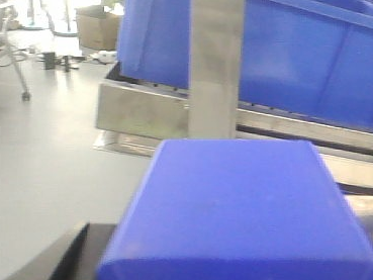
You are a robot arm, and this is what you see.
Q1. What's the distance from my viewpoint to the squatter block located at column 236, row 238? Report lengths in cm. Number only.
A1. 7.9

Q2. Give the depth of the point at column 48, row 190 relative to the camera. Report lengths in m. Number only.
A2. 2.095

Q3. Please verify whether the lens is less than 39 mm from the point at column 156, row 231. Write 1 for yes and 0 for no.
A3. 0

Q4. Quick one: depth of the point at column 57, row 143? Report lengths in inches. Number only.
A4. 99.5

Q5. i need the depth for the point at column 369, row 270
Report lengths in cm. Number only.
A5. 7.1

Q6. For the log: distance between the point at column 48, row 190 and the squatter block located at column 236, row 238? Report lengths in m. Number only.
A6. 2.104

